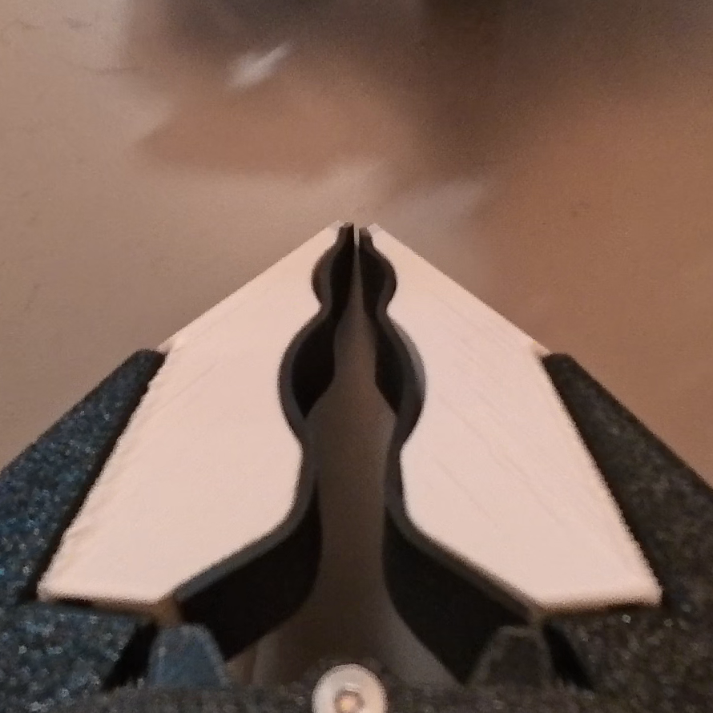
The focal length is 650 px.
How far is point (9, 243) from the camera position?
0.158 metres

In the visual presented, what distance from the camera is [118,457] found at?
81 mm

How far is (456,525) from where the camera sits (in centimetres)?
7.3

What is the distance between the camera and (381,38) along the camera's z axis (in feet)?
0.530

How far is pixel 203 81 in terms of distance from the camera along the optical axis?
0.532ft

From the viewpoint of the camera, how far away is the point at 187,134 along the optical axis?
16.0 cm

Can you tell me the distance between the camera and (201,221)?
0.514ft

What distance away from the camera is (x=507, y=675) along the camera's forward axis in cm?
6.0
